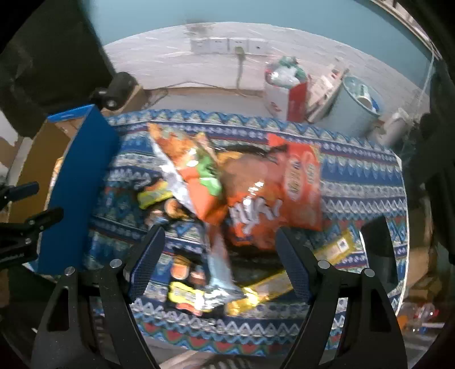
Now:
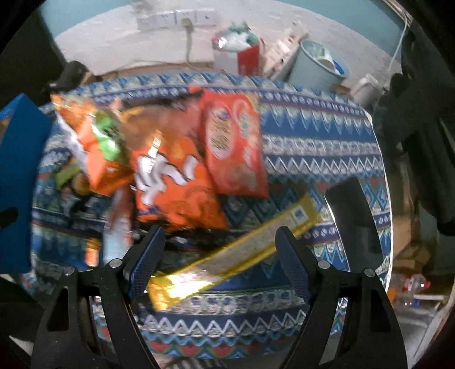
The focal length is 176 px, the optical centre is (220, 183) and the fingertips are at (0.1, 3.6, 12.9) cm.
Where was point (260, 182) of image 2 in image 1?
[317, 219]
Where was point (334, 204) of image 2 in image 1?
[366, 237]
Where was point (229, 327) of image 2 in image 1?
[282, 329]
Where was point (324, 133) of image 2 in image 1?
[363, 178]
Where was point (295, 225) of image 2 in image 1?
[340, 252]
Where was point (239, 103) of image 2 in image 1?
[307, 154]
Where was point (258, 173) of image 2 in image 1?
[317, 211]
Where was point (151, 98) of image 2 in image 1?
[232, 137]
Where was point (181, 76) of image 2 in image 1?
[257, 120]
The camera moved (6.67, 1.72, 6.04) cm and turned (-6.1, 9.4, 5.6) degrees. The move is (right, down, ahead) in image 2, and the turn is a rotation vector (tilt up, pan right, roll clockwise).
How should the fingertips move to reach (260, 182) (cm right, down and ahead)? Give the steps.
Match in image 1: (317, 219)
Lens distortion: too large to triangulate
Depth ≈ 20.3 cm
Right of the camera = (x − centre x) × depth ÷ focal length = (260 − 220) × 20.3 ÷ 176 = 4.6 cm
Down from the camera = (y − centre y) × depth ÷ focal length = (182 − 183) × 20.3 ÷ 176 = -0.1 cm
From the fingertips = (right, down, depth) − fingertips = (4.6, -0.1, 20.3) − (0.1, 3.6, 12.9) = (4.5, -3.7, 7.4) cm
Would the fingertips close on that exact spot? no
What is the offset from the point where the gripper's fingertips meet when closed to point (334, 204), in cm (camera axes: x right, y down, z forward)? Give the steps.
Match in image 1: (366, 237)
Lens distortion: too large to triangulate
Depth ≈ 20.8 cm
Right of the camera ≈ 16.1 cm
Down from the camera ≈ 3.0 cm
From the fingertips = (right, down, depth) − fingertips = (16.1, 3.0, 20.8) − (0.1, 3.6, 12.9) = (16.0, -0.6, 7.9) cm
Would the fingertips close on that exact spot? no
